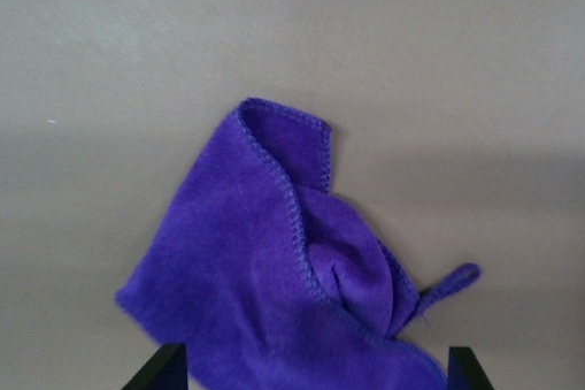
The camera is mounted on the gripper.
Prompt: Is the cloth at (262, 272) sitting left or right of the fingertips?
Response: Left

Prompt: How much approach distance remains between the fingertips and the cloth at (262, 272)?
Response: 0.060 m

